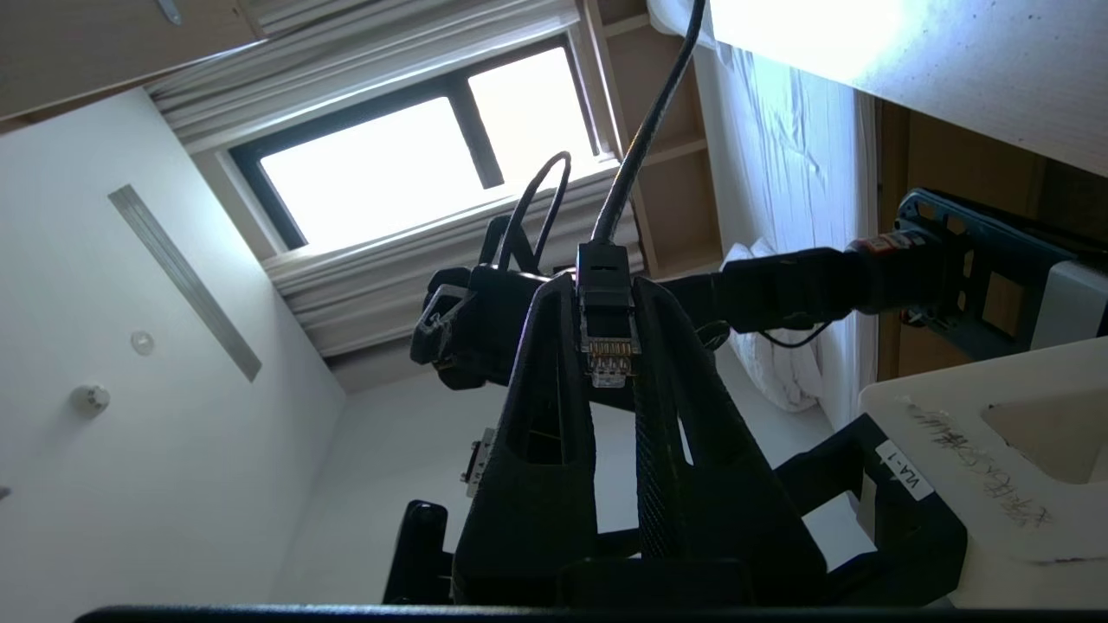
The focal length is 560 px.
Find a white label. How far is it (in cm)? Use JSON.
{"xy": [894, 459], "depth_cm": 30.1}
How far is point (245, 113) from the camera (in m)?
2.325
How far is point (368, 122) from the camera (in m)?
2.536
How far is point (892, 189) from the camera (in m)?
1.328
